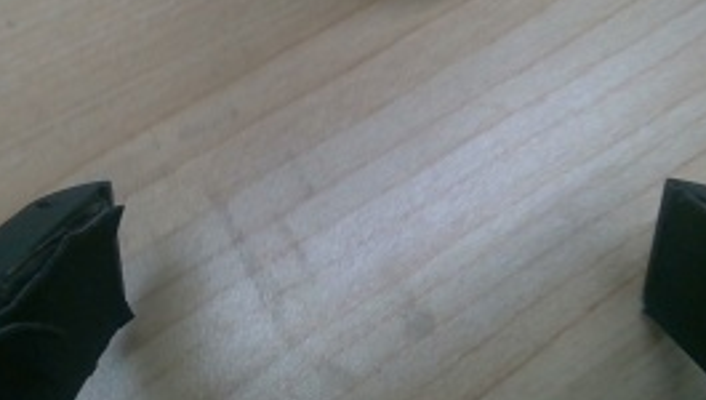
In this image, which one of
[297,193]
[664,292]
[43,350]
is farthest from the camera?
[297,193]

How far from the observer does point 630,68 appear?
0.118 m

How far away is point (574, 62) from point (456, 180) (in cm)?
3.6

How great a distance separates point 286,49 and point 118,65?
3.6cm

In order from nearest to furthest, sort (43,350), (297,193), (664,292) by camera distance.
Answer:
(43,350)
(664,292)
(297,193)

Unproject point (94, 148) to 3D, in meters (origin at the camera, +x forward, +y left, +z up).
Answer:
(0.114, 0.053, 0.011)

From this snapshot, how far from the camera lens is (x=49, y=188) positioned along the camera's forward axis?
111mm

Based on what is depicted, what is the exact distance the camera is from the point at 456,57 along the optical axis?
120 mm

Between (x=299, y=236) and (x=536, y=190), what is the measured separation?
0.045 meters

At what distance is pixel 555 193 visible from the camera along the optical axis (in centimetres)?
11.0

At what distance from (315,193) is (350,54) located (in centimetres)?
3.1

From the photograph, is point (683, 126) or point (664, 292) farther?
point (683, 126)

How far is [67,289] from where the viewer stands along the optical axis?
72 mm

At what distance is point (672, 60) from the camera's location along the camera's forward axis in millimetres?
119

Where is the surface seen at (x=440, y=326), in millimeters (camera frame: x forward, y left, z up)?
(102, -15, -22)

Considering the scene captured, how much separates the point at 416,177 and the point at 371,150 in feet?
0.034

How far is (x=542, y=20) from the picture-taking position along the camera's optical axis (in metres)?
0.122

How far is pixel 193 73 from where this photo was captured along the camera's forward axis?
0.392 feet

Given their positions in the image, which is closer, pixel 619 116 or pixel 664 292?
pixel 664 292

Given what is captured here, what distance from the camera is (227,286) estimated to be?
0.105 m

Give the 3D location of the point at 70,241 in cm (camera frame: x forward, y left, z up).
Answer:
(7.2, 3.6, -0.5)

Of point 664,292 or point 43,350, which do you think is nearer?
point 43,350

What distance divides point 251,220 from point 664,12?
96mm
